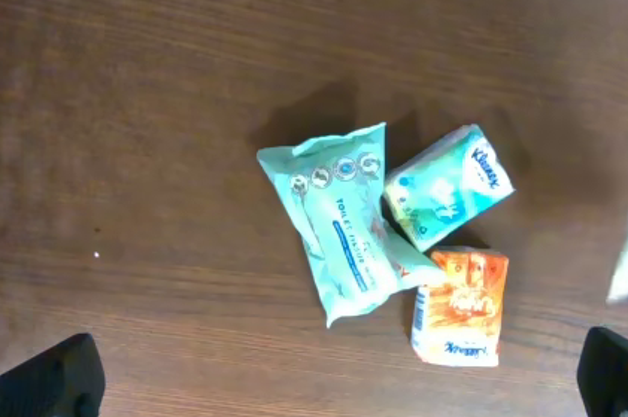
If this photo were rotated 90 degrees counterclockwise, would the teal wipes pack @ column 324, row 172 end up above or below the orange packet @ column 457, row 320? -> below
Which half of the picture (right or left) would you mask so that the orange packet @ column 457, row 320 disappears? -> right
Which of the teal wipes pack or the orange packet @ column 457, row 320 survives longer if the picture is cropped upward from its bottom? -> the teal wipes pack
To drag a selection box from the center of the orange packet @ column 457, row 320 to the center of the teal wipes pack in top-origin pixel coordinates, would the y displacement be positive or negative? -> negative
